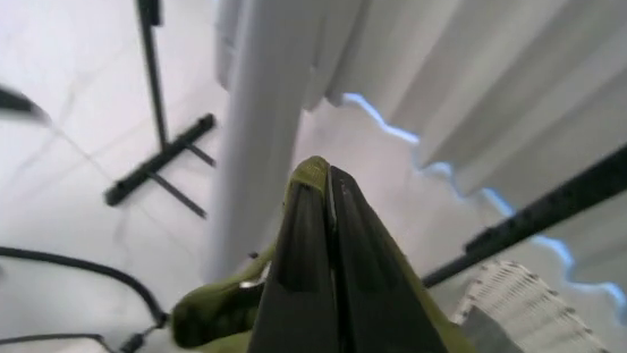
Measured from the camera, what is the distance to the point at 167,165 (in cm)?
104.9

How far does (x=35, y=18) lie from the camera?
121.2 cm

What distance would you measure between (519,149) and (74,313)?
1210 mm

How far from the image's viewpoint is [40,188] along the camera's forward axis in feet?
2.996

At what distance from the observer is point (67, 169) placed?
0.963 metres

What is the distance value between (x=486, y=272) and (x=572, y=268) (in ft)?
2.616

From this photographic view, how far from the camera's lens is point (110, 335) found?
78.7 cm

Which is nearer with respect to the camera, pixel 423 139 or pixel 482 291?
pixel 482 291

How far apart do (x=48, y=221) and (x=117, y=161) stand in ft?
0.771

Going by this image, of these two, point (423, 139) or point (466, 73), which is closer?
point (466, 73)

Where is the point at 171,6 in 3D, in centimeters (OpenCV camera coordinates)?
(-55.4, -66.3, 141.7)

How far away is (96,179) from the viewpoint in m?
0.970

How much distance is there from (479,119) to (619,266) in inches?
23.04

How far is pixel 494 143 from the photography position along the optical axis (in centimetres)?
112.3

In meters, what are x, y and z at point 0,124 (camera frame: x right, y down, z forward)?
(-0.881, -0.148, 0.979)

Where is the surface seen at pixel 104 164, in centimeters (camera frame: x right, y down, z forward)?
(-58.8, -3.6, 100.1)

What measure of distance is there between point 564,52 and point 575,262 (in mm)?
685

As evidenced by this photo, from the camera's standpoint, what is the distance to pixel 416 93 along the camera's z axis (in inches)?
47.72

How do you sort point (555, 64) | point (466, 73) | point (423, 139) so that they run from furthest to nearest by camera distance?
point (423, 139), point (466, 73), point (555, 64)

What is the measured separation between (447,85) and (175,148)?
831mm

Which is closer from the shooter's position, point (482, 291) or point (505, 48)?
point (482, 291)

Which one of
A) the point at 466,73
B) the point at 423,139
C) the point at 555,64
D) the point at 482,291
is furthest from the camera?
the point at 423,139

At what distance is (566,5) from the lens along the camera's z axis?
0.834 metres
